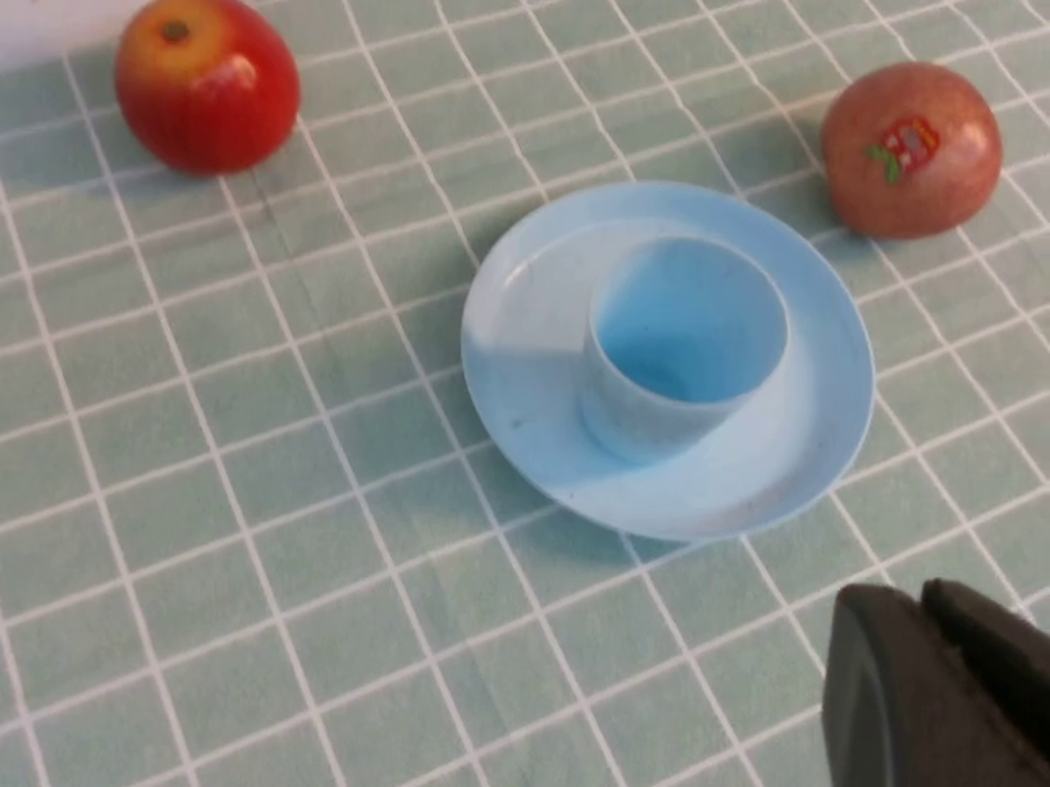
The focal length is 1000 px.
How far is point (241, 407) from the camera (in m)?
0.450
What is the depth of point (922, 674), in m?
0.091
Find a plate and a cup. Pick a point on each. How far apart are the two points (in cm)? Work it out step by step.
Plate: pixel (525, 351), depth ≈ 45.7 cm
Cup: pixel (681, 363), depth ≈ 44.7 cm
Gap in the image plane ≈ 7.0 cm
Depth gap = 45.7 − 44.7 = 1.0 cm
Distance = √(gap in the image plane² + depth gap²) = √(7.0² + 1.0²) = 7.1 cm
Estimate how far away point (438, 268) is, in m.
0.491
